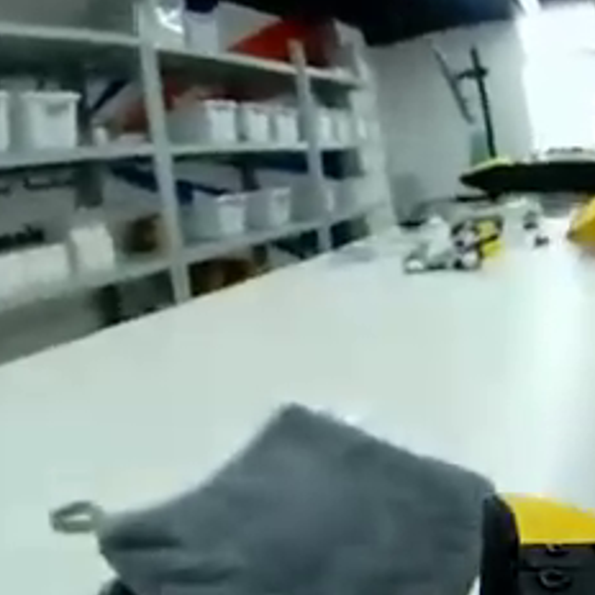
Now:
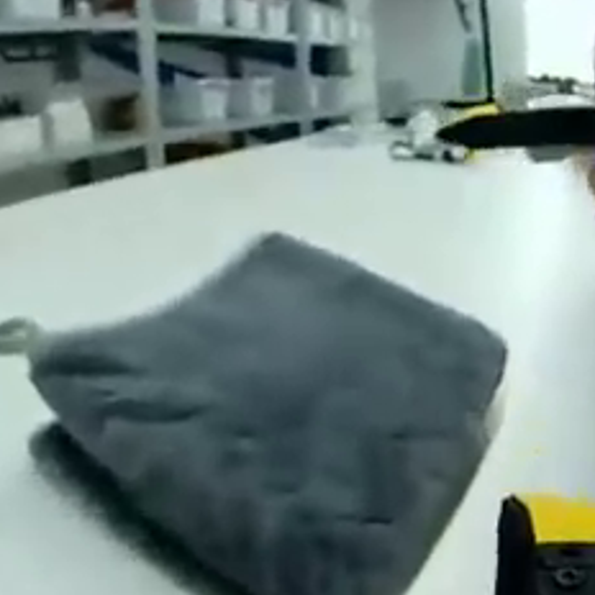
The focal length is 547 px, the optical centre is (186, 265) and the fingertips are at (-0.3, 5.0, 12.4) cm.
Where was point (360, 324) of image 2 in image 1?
[363, 486]
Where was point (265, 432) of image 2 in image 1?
[286, 587]
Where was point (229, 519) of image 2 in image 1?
out of view
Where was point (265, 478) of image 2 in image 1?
out of view
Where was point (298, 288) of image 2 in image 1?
[312, 457]
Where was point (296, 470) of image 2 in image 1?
out of view
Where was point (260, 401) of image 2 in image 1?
[282, 562]
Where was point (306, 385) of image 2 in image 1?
[318, 545]
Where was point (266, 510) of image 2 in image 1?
out of view
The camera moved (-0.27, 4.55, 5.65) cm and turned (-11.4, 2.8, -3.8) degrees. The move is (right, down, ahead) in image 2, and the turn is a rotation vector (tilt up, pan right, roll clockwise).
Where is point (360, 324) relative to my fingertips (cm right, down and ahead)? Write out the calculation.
Match in image 1: (363, 486)
Lens distortion: too large to triangulate
Estimated depth ≈ 25.0 cm
Right of the camera ≈ 8.3 cm
Down from the camera ≈ 2.8 cm
Offset = (right, down, depth) - fingertips = (8.3, 2.8, 25.0) - (-0.3, 5.0, 12.4) = (8.6, -2.2, 12.6) cm
Is that point where the fingertips would close? no
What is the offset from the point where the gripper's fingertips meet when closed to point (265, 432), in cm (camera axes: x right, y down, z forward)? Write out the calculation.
Match in image 1: (286, 587)
Lens distortion: too large to triangulate
Estimated depth ≈ 19.5 cm
Right of the camera ≈ 2.9 cm
Down from the camera ≈ 6.2 cm
Offset = (right, down, depth) - fingertips = (2.9, 6.2, 19.5) - (-0.3, 5.0, 12.4) = (3.2, 1.2, 7.1) cm
Is that point where the fingertips would close? no
